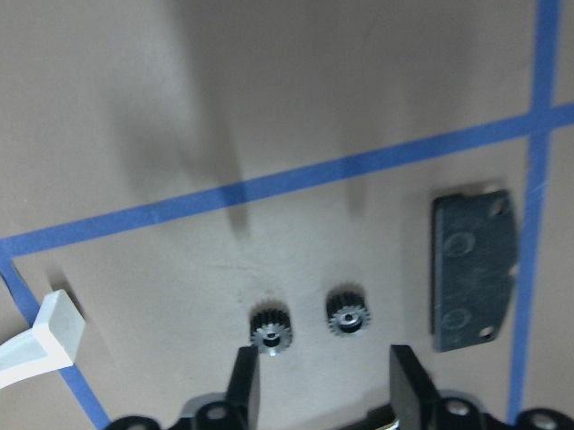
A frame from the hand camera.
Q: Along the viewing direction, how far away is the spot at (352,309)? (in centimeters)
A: It's about 20.6 cm away.
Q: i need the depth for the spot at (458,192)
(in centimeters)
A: The depth is 19.4 cm.
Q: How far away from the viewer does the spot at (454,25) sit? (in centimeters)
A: The spot at (454,25) sits about 16.1 cm away.
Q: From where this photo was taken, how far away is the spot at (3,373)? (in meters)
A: About 0.184 m.
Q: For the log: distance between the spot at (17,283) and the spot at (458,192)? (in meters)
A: Roughly 0.206 m in a straight line.
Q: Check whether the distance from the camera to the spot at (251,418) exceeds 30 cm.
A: no
